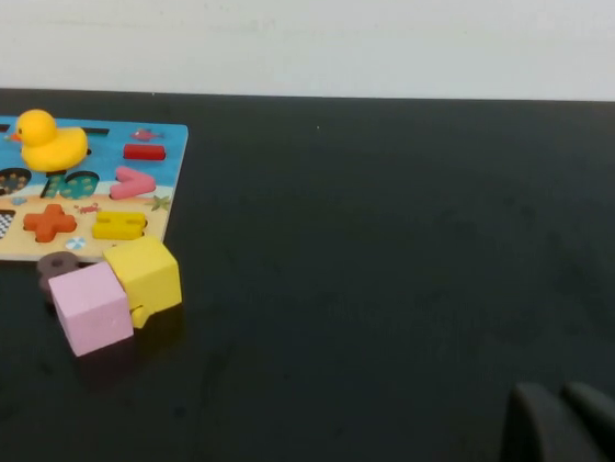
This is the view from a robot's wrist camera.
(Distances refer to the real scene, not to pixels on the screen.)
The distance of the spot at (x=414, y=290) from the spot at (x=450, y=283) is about 25 mm.
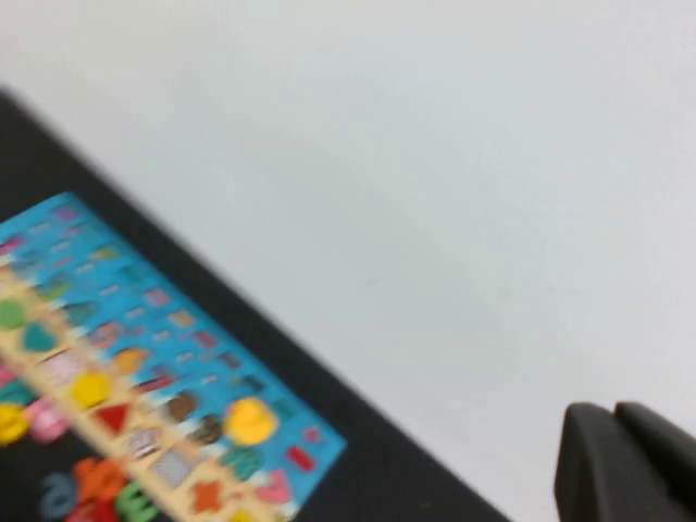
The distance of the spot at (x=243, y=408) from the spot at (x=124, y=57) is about 418 mm.
